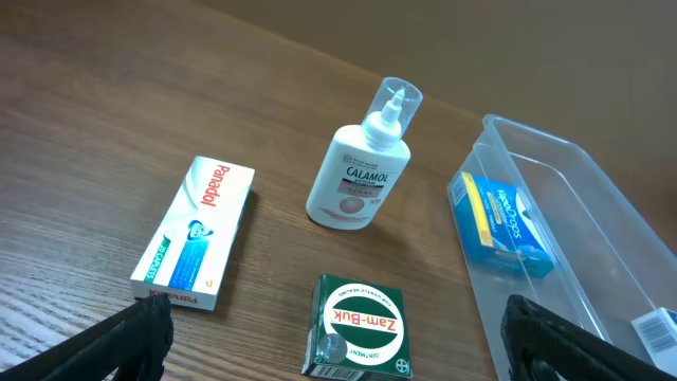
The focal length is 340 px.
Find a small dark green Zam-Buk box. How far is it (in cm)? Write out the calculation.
Position in the image: (358, 333)
Endpoints: (309, 323), (408, 338)
Size in the image = √((408 − 309)² + (338 − 323)²) = 100 px
Actual size ≈ 6.6 cm
Distance = focal length × actual size / size in the image = 340 × 6.6 / 100 = 22.4 cm
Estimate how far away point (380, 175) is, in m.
0.26
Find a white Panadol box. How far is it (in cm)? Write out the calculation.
Position in the image: (180, 270)
Endpoints: (160, 223), (231, 244)
Size in the image = √((231 − 160)² + (244 − 223)²) = 74 px
Actual size ≈ 4.9 cm
Distance = focal length × actual size / size in the image = 340 × 4.9 / 74 = 22.5 cm
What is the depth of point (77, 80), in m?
0.34
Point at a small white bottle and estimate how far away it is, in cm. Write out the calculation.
Position in the image: (367, 157)
Endpoints: (333, 137), (401, 171)
Size in the image = √((401 − 333)² + (171 − 137)²) = 76 px
Actual size ≈ 6.0 cm
Distance = focal length × actual size / size in the image = 340 × 6.0 / 76 = 26.8 cm
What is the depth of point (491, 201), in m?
0.33
